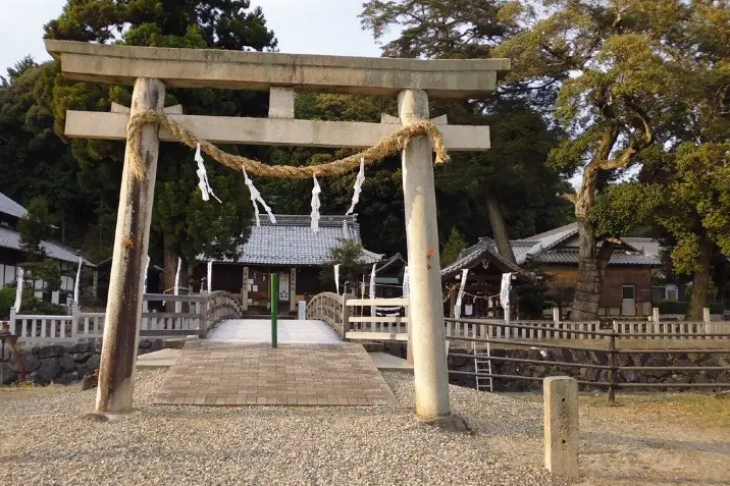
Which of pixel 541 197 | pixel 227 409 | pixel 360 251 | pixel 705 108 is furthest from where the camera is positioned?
pixel 541 197

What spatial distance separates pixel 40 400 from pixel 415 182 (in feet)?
21.6

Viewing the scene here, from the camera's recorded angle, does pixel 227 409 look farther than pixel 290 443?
Yes

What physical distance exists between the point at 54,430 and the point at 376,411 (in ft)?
11.5

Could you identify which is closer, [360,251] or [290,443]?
[290,443]

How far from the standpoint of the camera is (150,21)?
23248mm

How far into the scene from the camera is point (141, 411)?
22.0 ft

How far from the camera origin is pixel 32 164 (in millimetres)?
40478

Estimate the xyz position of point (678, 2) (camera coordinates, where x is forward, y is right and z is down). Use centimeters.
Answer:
(2364, 1184, -909)

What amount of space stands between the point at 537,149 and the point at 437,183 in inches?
235

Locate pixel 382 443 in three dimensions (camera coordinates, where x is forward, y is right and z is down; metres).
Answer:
(5.69, 0.17, 1.90)

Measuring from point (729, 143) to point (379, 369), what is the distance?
18.0 metres

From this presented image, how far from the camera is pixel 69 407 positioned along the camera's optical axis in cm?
754

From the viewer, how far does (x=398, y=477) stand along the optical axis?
190 inches

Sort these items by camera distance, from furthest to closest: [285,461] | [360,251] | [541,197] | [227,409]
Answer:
[541,197], [360,251], [227,409], [285,461]

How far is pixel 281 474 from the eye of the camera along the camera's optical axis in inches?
189

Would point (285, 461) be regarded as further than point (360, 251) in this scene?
No

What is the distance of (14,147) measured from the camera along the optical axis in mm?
40055

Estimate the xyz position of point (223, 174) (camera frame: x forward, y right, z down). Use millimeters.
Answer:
(23253, -5476, -2643)

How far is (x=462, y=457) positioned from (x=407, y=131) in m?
3.54

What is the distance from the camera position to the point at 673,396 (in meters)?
11.5

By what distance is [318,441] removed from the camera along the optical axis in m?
5.71

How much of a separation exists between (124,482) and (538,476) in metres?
3.31
